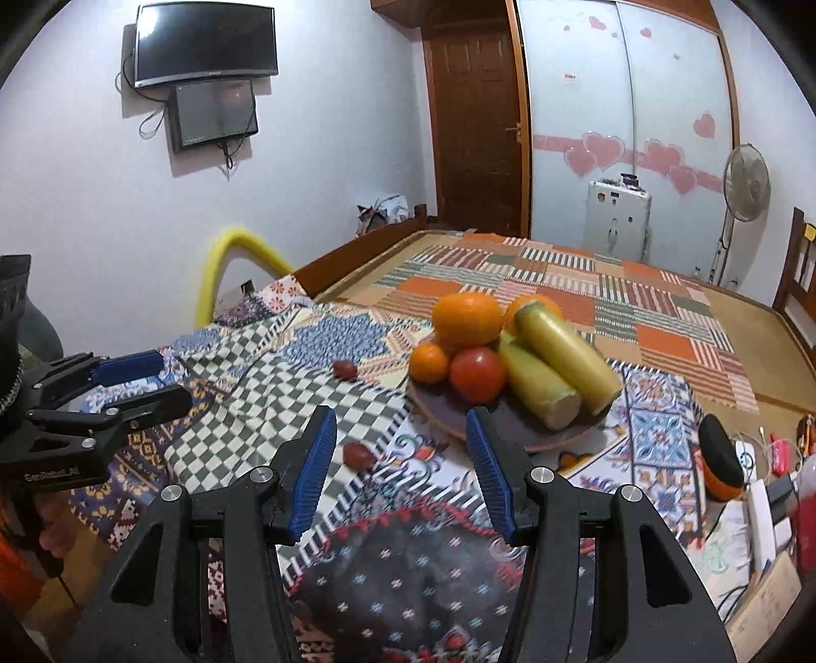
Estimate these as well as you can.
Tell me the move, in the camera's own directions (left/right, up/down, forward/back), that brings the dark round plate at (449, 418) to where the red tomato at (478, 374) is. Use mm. 23mm to the right, 36mm up, 1mm forward
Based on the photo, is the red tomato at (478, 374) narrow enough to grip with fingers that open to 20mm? no
